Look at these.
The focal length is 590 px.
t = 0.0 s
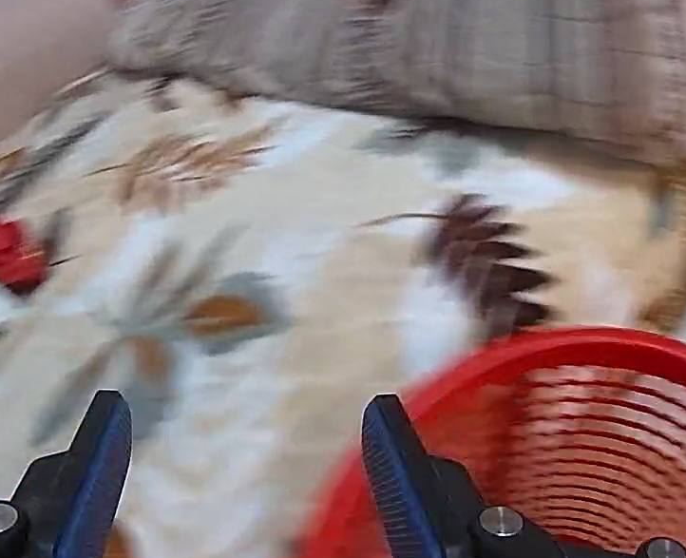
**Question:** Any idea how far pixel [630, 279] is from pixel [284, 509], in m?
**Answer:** 0.232

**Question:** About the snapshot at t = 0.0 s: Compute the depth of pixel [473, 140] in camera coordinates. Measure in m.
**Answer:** 0.386

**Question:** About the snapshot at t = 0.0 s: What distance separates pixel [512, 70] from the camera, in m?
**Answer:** 0.343

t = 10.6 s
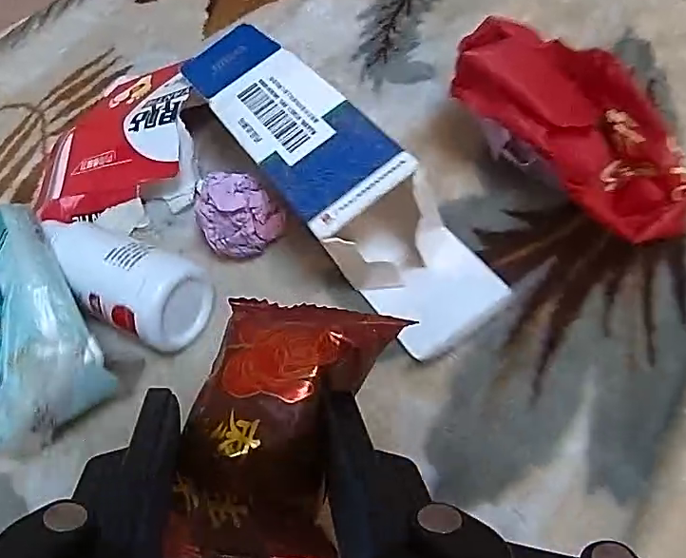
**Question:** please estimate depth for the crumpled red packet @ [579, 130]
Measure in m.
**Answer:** 0.158

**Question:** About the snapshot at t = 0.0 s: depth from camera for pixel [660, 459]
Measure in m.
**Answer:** 0.234

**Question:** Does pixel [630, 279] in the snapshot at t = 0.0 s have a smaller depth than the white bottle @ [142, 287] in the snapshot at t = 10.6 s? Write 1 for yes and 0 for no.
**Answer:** 0

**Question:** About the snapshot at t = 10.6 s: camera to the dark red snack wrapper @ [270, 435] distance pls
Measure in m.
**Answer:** 0.109

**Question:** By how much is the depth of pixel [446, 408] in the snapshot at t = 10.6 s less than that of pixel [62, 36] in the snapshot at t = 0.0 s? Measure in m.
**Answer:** 0.554

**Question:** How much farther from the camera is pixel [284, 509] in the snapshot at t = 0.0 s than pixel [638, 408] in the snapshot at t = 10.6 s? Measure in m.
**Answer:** 0.109

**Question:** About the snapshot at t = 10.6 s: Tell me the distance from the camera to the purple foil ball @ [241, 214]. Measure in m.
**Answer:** 0.177

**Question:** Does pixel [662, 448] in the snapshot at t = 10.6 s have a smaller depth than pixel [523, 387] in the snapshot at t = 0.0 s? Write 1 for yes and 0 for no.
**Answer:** 1

